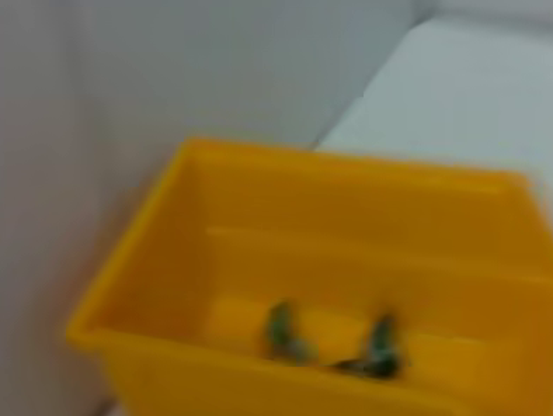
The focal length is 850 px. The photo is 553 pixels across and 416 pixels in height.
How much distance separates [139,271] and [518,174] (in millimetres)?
196

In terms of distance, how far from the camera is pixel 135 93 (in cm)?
43.5

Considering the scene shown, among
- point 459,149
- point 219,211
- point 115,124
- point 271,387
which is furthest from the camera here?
point 459,149

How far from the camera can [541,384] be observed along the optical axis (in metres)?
0.44

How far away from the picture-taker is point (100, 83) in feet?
1.34

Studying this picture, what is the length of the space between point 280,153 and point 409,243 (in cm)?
8.6

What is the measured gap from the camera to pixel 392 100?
68.1 centimetres

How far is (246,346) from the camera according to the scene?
51.6 cm

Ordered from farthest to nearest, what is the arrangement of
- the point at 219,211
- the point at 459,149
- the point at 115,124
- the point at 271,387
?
the point at 459,149
the point at 219,211
the point at 115,124
the point at 271,387

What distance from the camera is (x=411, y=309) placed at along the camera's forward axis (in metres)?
0.50

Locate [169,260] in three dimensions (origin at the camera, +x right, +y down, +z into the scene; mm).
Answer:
(-58, 29, 466)

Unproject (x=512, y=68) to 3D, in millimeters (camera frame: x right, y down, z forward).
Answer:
(190, -113, 690)

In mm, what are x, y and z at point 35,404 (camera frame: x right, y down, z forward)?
(-122, 99, 441)

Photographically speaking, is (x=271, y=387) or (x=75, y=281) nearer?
(x=271, y=387)

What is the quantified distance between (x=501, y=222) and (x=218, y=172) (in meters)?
0.15

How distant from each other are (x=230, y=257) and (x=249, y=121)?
9.2cm

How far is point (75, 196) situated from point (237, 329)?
6.07 inches

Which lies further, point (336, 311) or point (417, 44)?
point (417, 44)

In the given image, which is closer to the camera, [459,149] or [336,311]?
[336,311]

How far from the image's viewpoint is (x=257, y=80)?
1.770 ft

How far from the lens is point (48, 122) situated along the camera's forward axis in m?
0.39

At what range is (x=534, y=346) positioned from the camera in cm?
47.1

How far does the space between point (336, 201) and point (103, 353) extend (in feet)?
0.49
